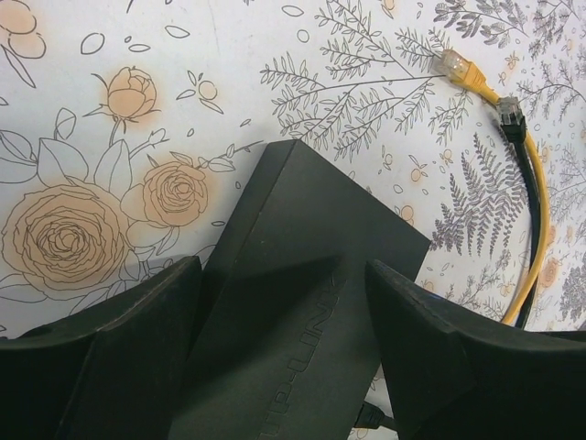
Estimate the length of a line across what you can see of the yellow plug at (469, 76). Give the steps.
Real size ≈ 1.5 cm
Edges: (463, 87), (476, 66)
Size in pixels = √((476 - 463)² + (87 - 66)²) = 25 px
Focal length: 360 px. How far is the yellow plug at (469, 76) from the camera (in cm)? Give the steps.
Depth = focal length · real size / size in pixels = 360 · 1.5 / 25 = 21.6 cm
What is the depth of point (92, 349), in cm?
6.5
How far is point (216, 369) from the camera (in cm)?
13.6
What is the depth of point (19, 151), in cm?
11.5
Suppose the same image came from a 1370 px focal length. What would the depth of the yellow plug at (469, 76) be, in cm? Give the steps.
Depth = focal length · real size / size in pixels = 1370 · 1.5 / 25 = 82.2 cm
